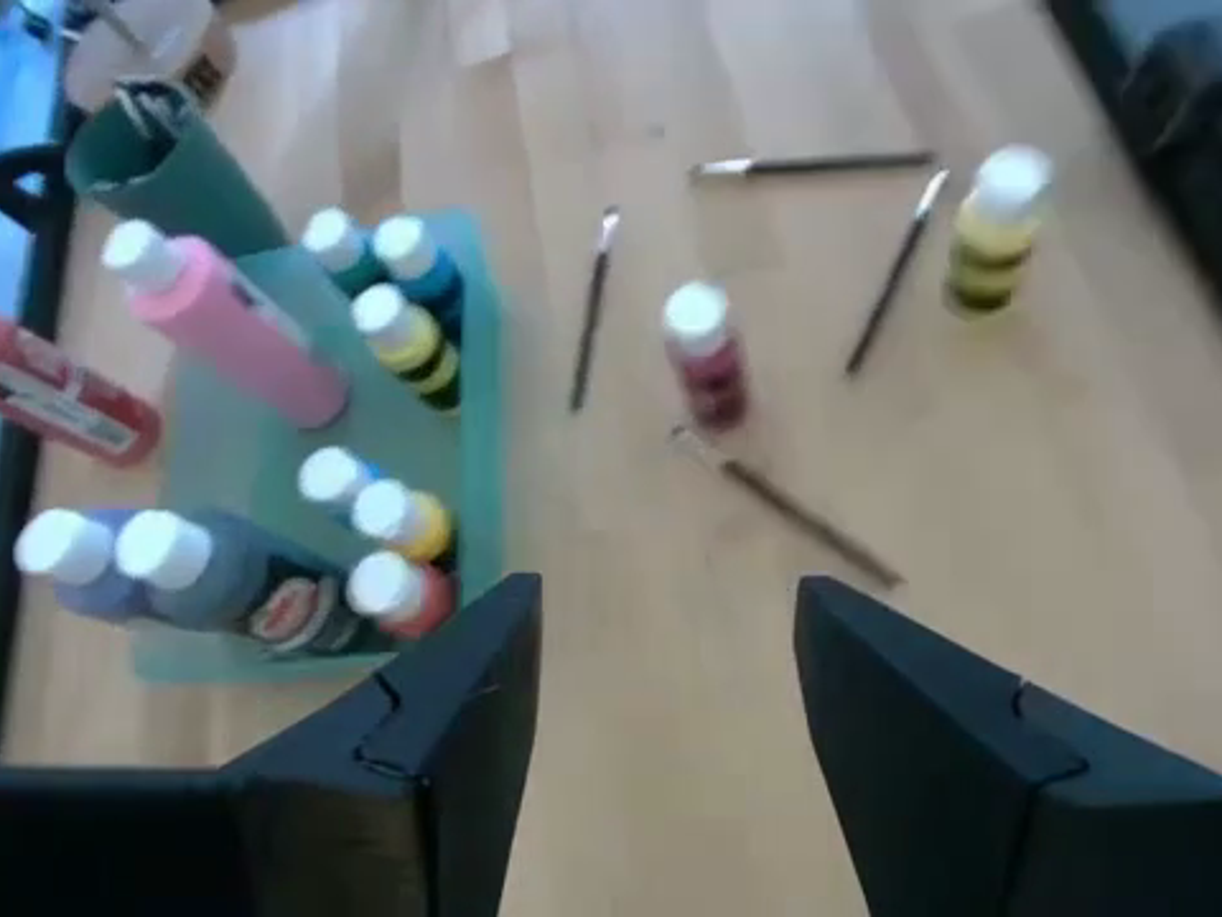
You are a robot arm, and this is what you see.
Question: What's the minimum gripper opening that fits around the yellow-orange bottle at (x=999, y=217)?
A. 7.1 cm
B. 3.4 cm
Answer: B

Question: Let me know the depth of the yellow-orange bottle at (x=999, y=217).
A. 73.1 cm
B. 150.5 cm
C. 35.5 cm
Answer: C

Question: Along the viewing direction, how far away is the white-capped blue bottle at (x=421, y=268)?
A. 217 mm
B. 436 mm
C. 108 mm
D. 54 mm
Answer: B

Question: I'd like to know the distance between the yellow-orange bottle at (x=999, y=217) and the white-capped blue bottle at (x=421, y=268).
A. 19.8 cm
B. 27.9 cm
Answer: B

